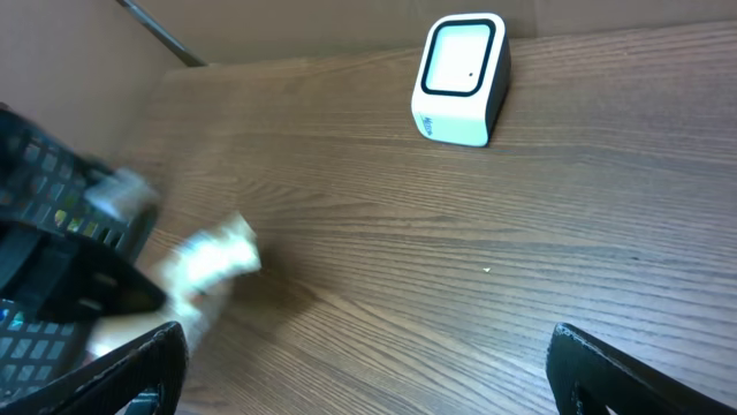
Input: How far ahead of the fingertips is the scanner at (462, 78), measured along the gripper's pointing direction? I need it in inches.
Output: Still 13.8 in.
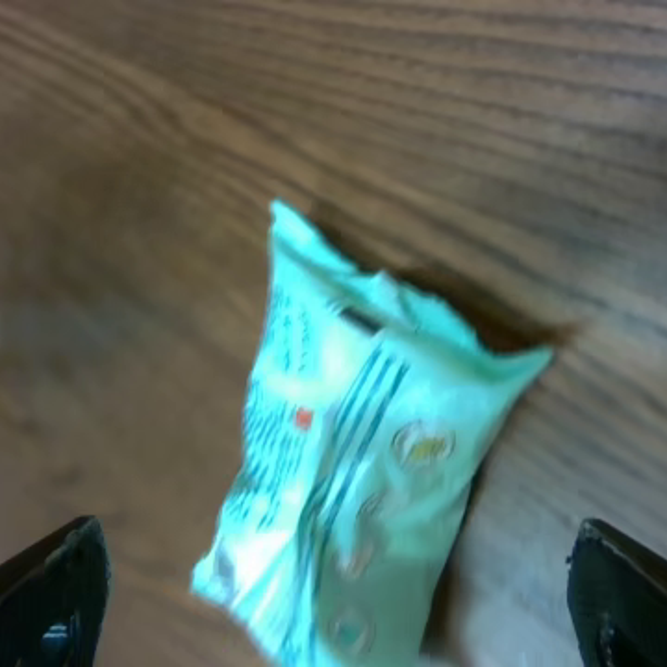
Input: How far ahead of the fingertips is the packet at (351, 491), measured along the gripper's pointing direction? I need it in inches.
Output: Still 1.7 in.
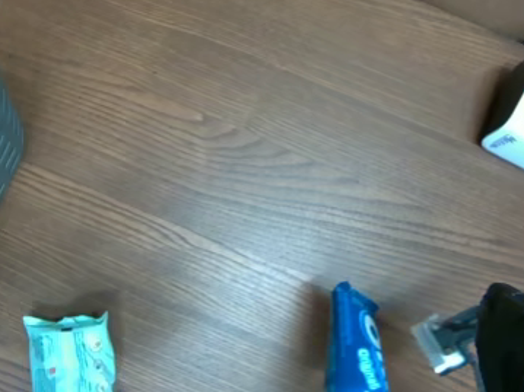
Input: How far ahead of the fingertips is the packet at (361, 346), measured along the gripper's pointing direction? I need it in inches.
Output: Still 8.2 in.
